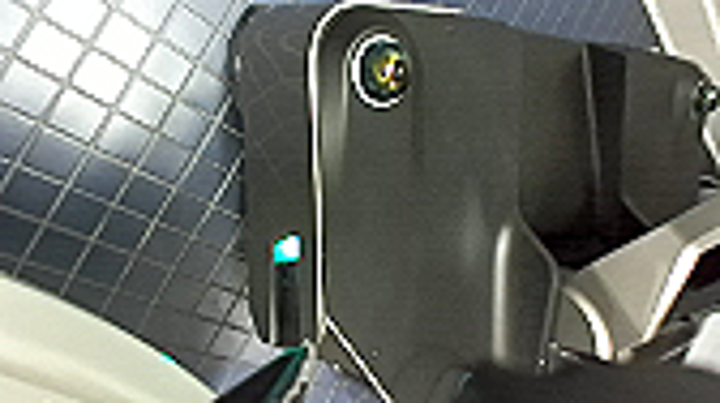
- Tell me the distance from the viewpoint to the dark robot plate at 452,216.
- Roughly 0.360 m from the viewpoint.
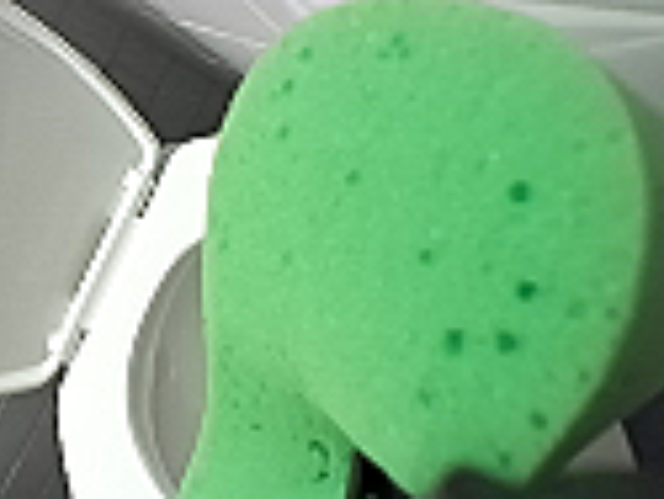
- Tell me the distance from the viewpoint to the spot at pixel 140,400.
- Roughly 0.449 m from the viewpoint.
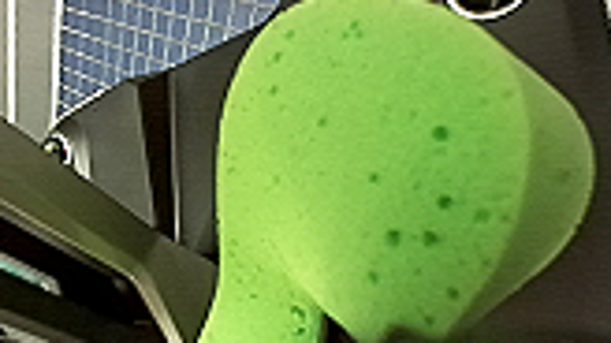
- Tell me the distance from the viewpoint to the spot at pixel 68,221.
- Roughly 0.165 m from the viewpoint.
